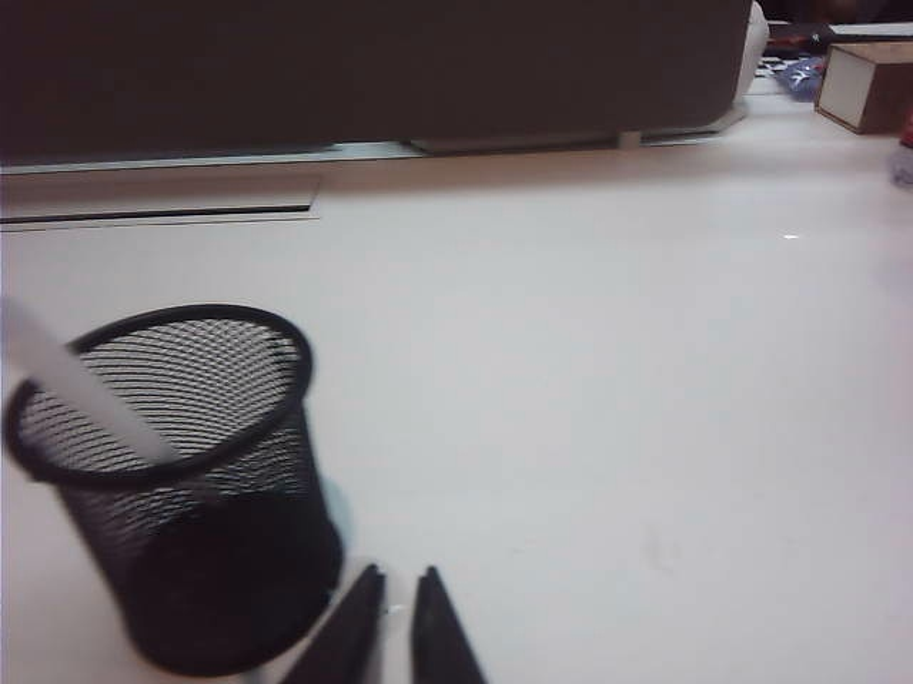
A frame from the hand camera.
The gripper's remaining advance to be level with the white straw at (124,426) is 50mm.
In the photo, the white straw at (124,426) is found to the left of the gripper.
